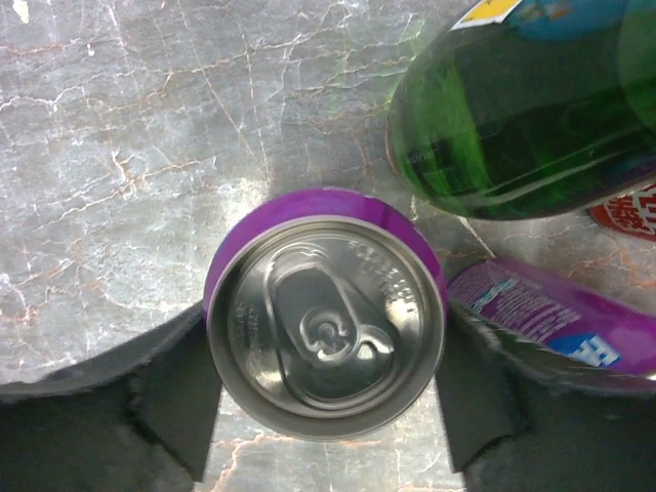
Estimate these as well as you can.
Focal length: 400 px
I'd like to know the width of the purple can located at 324,301. Round it.
About 0.06 metres
distance the purple can located at 324,301 and the green bottle located at 523,117
Round it.
About 0.06 metres
